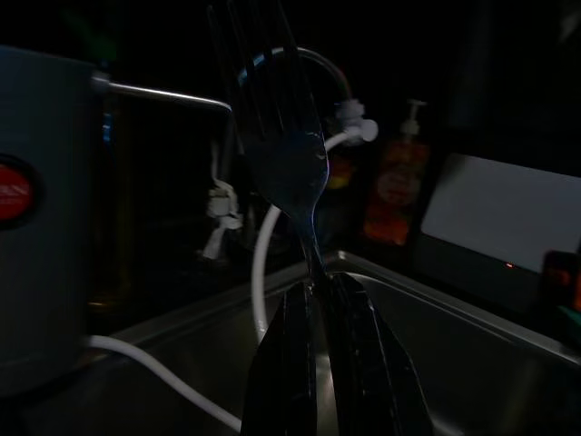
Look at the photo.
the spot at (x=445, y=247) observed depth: 778 millimeters
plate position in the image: not found
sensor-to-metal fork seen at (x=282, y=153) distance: 112 millimeters
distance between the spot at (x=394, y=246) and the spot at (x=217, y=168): 410 millimeters
